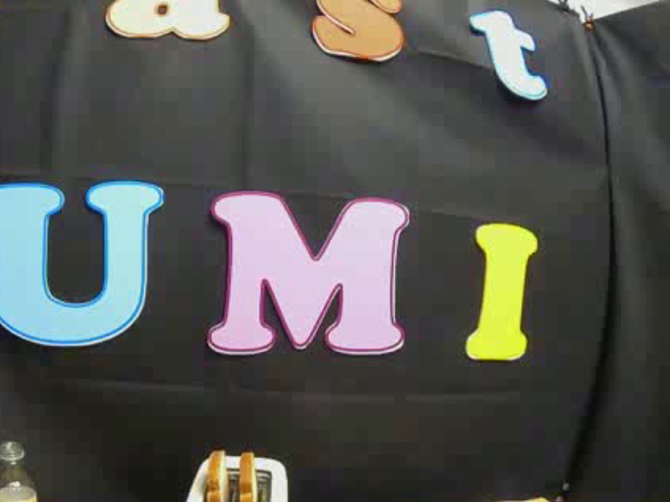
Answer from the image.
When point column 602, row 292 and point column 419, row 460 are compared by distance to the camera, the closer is point column 419, row 460.
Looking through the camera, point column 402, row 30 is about 37.7 inches away.
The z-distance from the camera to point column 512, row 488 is 35.2 inches.
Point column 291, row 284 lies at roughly 33.0 inches from the camera.
